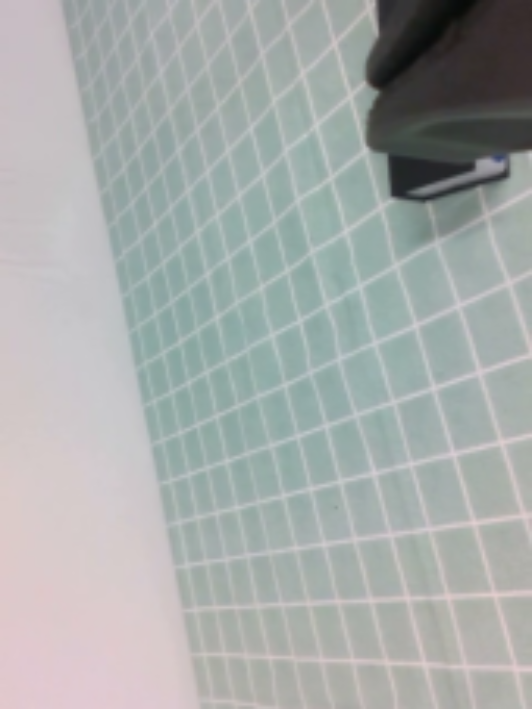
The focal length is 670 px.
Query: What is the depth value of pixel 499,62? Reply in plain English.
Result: The camera sees pixel 499,62 at a depth of 2.6 inches.
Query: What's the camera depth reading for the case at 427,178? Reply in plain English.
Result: The depth of the case at 427,178 is 16.8 inches.
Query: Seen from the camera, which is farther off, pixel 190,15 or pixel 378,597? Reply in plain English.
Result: Out of pixel 190,15 and pixel 378,597, the one further from the camera is pixel 190,15.
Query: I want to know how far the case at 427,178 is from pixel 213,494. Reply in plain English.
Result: A straight line from the case at 427,178 to pixel 213,494 would be 16.6 inches long.
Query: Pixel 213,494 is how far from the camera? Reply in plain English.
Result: Pixel 213,494 sits 28.2 inches from the camera.
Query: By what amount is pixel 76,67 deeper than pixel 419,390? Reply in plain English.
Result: Relative to pixel 419,390, pixel 76,67 is further back by 16.0 inches.
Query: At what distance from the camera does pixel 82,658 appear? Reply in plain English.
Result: Measured from the camera, pixel 82,658 is 27.2 inches away.
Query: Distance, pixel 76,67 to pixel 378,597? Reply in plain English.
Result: Going straight from pixel 76,67 to pixel 378,597 covers 29.9 inches.
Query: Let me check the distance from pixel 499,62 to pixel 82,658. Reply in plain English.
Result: The vector from pixel 499,62 to pixel 82,658 has a length of 29.2 inches.
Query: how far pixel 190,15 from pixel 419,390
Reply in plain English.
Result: Straight-line distance, pixel 190,15 to pixel 419,390: 17.9 inches.
